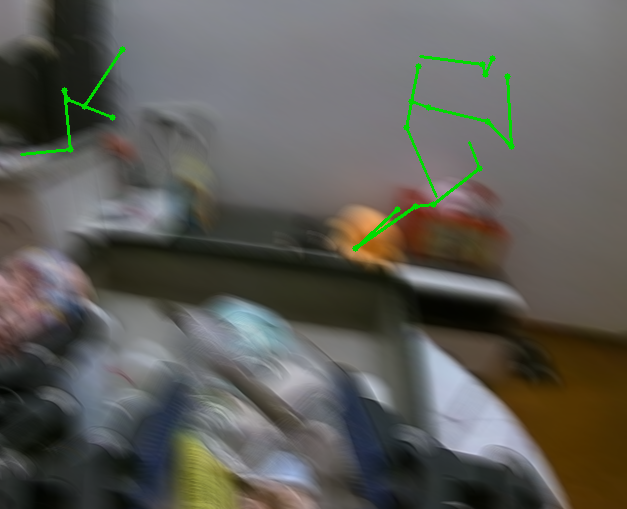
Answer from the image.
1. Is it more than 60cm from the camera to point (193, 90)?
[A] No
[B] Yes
[B] Yes
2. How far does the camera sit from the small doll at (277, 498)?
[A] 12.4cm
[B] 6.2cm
[A] 12.4cm
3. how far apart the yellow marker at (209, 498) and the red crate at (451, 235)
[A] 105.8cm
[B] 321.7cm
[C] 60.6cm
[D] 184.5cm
[A] 105.8cm
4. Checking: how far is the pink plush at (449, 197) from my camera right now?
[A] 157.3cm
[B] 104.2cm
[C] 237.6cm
[B] 104.2cm
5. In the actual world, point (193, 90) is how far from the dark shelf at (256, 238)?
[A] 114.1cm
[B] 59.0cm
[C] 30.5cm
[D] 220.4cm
[B] 59.0cm
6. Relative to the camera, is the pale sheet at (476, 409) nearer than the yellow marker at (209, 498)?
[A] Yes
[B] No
[B] No
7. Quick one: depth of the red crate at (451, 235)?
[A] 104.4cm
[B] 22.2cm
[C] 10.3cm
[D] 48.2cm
[A] 104.4cm
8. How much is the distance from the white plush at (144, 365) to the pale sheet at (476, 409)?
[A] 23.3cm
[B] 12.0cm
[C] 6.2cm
[A] 23.3cm
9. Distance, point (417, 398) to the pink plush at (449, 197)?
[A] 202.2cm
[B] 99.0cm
[B] 99.0cm
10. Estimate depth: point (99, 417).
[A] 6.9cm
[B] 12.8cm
[B] 12.8cm
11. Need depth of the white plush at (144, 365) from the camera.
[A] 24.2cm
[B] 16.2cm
[B] 16.2cm
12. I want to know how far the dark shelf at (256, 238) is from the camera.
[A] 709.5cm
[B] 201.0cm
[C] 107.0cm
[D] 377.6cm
[C] 107.0cm
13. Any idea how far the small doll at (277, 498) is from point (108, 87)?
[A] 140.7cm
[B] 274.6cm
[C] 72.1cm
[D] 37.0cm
[A] 140.7cm
